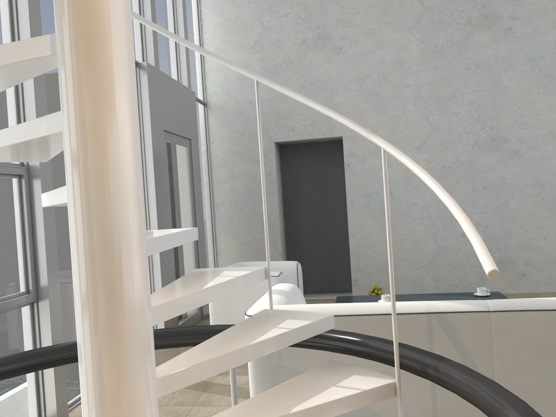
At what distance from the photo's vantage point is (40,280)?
2945mm

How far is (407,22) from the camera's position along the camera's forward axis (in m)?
6.05

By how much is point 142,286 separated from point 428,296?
11.3ft

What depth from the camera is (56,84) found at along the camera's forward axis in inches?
131

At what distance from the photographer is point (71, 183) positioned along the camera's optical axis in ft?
4.09

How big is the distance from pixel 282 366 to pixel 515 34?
5232mm

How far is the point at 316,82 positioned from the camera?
627cm

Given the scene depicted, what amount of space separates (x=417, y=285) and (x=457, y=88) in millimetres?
2512

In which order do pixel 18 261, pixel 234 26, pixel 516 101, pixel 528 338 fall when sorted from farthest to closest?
pixel 234 26, pixel 516 101, pixel 18 261, pixel 528 338

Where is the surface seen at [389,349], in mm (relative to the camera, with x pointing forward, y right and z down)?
(1919, 445, 564)

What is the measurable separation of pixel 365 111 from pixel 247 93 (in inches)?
61.7

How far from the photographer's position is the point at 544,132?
19.1ft

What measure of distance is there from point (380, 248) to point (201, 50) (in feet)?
14.5

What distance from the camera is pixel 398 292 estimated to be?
6151mm

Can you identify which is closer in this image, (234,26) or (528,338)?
(528,338)

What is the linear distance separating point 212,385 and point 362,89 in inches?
165

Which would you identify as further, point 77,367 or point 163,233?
point 77,367

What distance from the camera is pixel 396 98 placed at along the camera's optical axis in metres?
6.10

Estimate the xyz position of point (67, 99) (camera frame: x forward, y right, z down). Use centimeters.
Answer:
(124, -54, -28)

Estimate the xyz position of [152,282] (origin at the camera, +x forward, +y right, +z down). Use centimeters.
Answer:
(456, -119, 70)

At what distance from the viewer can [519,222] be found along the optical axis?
19.3 feet

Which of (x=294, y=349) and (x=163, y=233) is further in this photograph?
(x=294, y=349)

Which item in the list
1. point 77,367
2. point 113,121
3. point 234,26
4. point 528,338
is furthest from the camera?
point 234,26
